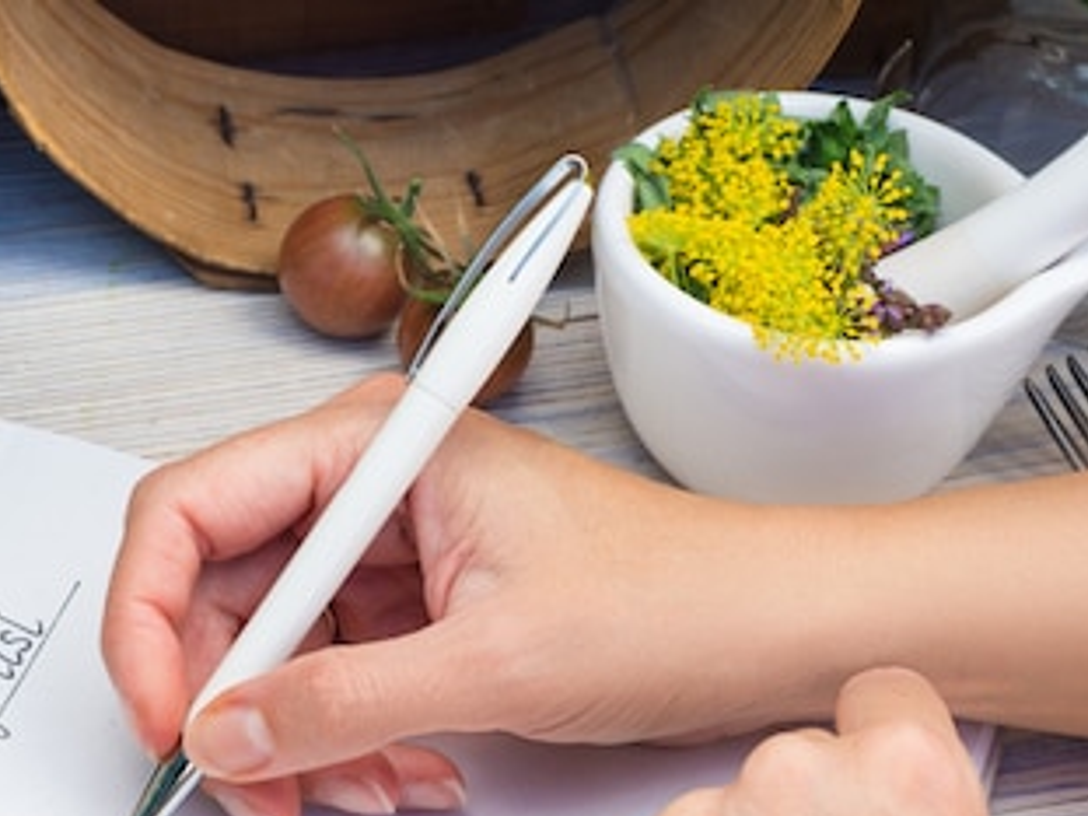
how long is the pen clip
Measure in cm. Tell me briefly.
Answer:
Estimated 4.6 cm.
